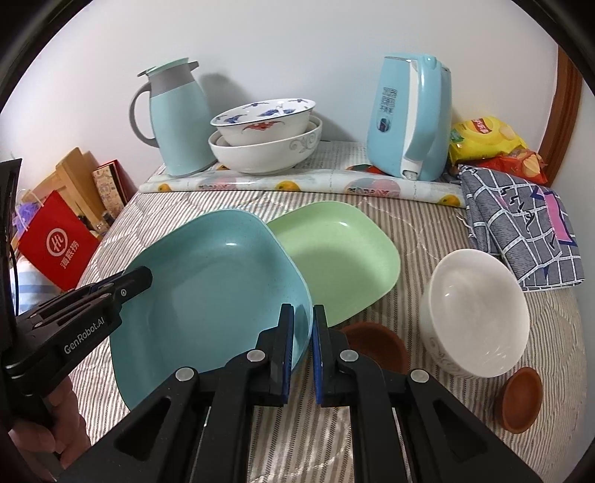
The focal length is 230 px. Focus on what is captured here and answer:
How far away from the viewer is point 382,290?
0.216 m

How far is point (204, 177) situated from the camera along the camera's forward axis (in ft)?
1.172

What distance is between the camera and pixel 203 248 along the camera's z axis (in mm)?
167

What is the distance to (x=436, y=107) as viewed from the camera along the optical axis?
190 mm

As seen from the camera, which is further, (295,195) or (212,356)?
(295,195)

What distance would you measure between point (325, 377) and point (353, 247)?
8.22 inches

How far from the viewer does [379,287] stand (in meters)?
0.224

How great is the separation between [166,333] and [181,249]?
0.067 metres

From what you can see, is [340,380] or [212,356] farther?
[212,356]

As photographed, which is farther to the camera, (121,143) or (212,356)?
(121,143)

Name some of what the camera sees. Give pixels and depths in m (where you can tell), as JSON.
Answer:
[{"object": "checked cloth", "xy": [521, 230]}, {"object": "teal thermos jug", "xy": [179, 119], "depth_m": 0.317}, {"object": "green square plate", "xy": [342, 256], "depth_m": 0.258}, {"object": "white bowl", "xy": [476, 312], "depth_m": 0.194}, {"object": "blue kettle", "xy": [409, 119]}, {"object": "fruit-print mat", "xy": [298, 186], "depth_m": 0.321}]

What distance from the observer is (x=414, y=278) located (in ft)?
0.763

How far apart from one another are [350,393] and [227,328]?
9.7cm

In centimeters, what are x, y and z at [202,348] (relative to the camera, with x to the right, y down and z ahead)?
(-6.5, 6.3, 13.1)

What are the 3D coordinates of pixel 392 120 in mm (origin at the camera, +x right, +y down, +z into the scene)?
(131, -192, 273)

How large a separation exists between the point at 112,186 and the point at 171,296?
0.734 m

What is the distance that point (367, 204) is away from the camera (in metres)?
0.308

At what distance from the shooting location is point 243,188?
34.2cm
